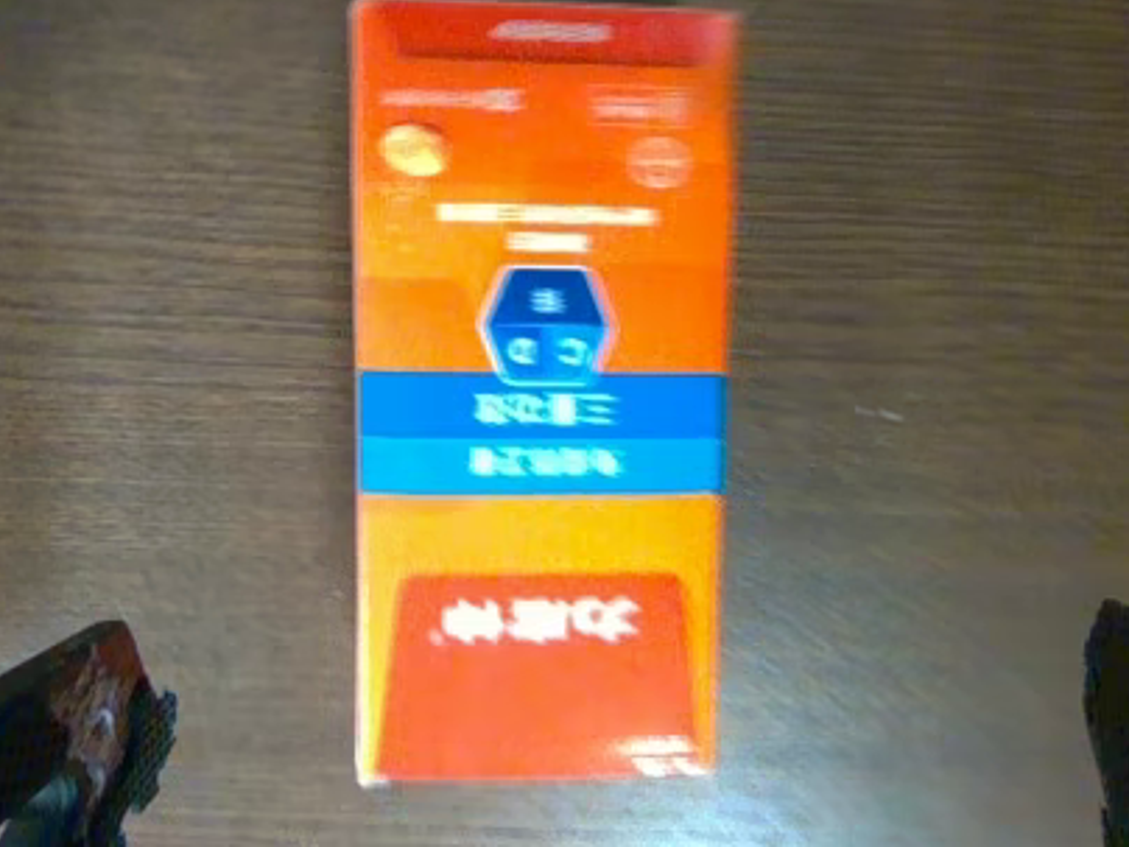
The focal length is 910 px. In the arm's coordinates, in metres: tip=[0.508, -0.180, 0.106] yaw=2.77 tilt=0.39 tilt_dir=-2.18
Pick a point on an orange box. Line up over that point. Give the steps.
Orange box: pixel (537, 373)
Spot straight below the gripper: (539, 508)
Offset right in the image ~ -0.001 m
Offset up in the image ~ 0.025 m
Image right, in the arm's axes = (cos(yaw), sin(yaw)) = (cos(2.77), sin(2.77)) = (-0.932, 0.363)
Image up, in the arm's axes = (-sin(yaw), cos(yaw)) = (-0.363, -0.932)
Move = offset right * image right + offset up * image up = -0.001 * (-0.932, 0.363) + 0.025 * (-0.363, -0.932) = (-0.008, -0.024) m
Target = tip + move = (0.508, -0.180) + (-0.008, -0.024) = (0.500, -0.204) m
Distance to move = sqrt((-0.008)**2 + (-0.024)**2) = 0.025 m
Lined up before moving (within 0.02 m)? 0.025 >= 0.02, so no
